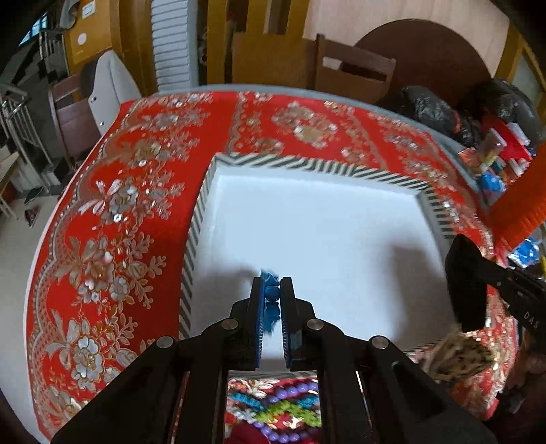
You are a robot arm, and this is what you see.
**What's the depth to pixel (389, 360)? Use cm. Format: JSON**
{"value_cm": 5.4}

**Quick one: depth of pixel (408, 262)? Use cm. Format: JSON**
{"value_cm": 22.4}

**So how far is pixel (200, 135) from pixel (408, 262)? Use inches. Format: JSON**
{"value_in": 14.4}

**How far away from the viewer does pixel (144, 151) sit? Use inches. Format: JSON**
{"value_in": 11.1}

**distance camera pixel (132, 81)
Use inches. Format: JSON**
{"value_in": 21.4}

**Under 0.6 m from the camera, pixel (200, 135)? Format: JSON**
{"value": true}

